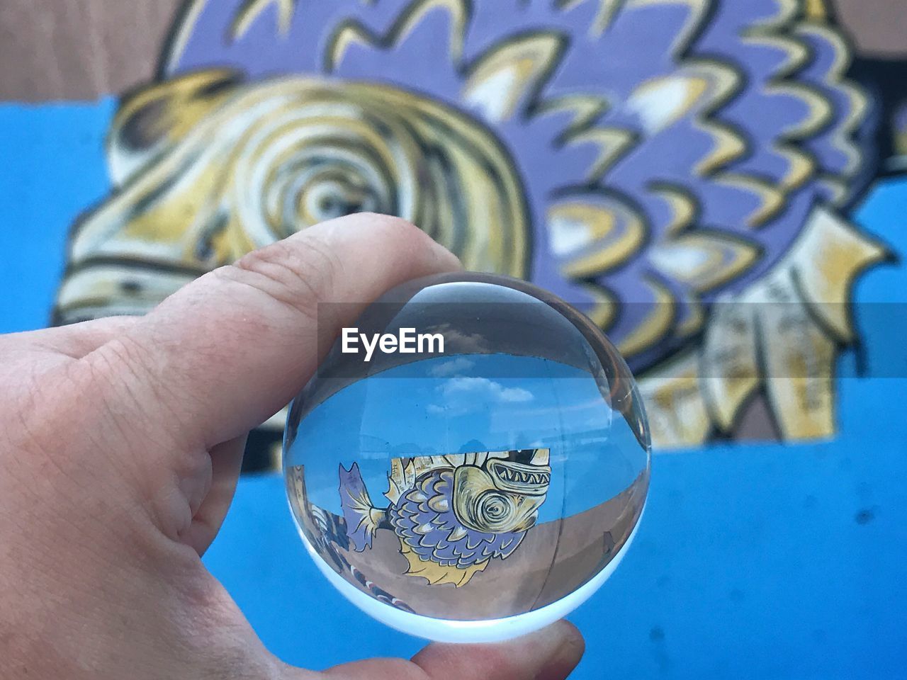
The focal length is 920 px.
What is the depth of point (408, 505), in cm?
19.3
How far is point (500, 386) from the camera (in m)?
0.193
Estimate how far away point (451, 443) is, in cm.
19.0
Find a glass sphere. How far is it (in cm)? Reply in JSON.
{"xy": [466, 458], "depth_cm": 19.1}
